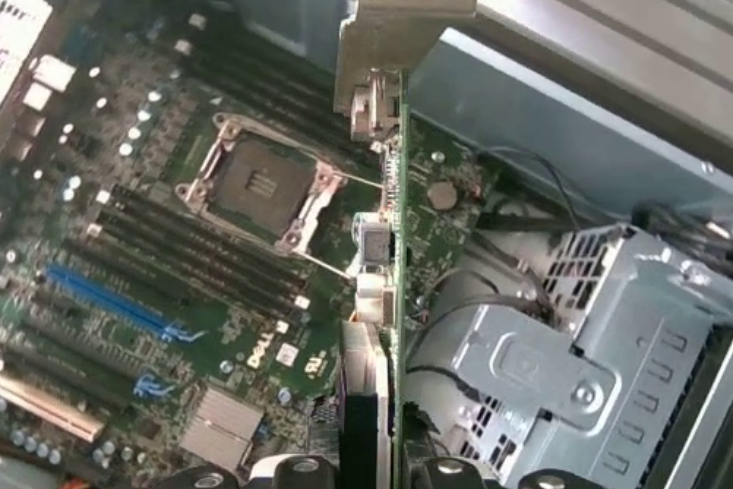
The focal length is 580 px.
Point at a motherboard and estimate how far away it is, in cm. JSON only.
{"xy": [147, 333], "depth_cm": 39.2}
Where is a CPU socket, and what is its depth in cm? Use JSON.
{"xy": [264, 186], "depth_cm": 39.6}
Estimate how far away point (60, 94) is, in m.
0.376
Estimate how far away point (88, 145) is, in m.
0.391
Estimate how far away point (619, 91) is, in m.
0.254
